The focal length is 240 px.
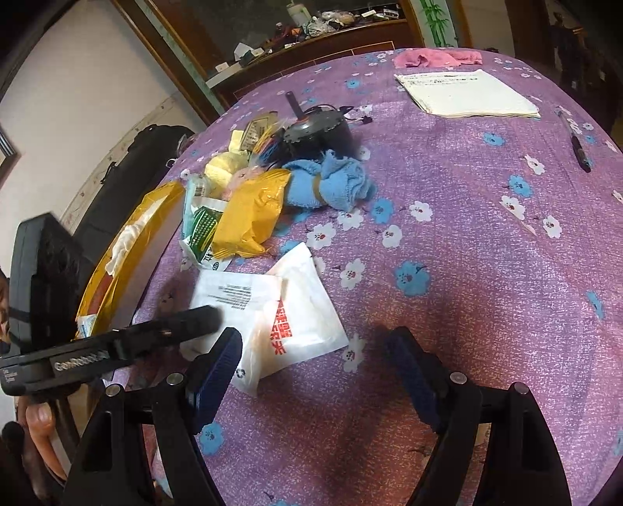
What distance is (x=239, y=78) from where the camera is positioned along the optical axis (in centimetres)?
101.0

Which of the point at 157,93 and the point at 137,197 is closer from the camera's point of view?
the point at 137,197

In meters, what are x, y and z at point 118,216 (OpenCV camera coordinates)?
(-1.026, -0.262, 0.920)

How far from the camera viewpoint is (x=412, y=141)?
0.195m

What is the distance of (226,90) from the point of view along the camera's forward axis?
1.108m

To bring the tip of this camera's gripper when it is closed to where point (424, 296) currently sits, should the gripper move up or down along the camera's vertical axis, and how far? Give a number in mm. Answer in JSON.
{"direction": "up", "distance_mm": 20}

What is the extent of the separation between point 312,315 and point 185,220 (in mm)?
165

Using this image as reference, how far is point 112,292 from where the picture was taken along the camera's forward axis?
19.8 cm

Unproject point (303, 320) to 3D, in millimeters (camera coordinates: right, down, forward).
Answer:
(-7, 31, 138)

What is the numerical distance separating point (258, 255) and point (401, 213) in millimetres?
110

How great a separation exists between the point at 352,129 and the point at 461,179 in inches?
5.73

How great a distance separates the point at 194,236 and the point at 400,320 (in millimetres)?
186

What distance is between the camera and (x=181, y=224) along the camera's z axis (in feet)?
0.955

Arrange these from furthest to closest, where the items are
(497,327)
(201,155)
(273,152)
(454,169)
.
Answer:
(201,155), (273,152), (454,169), (497,327)

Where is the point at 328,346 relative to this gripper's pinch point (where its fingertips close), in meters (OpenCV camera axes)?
(0.006, 0.008, 0.000)

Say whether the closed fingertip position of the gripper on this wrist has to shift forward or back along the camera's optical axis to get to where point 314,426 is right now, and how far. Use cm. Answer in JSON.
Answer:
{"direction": "back", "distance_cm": 2.1}

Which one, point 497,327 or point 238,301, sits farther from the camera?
point 238,301

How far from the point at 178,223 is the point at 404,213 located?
0.937ft

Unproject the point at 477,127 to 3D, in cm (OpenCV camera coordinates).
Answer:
(16.6, -14.4, 17.2)

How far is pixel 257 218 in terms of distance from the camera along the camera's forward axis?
0.163m

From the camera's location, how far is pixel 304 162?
17.3 cm

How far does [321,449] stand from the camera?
0.099m

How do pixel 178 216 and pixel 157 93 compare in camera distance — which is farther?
pixel 157 93

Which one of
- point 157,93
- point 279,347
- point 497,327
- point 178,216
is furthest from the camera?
point 157,93

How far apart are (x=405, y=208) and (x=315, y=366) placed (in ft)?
0.396

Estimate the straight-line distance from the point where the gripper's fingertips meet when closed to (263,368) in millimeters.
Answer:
41

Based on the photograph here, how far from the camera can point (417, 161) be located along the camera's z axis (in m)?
0.176
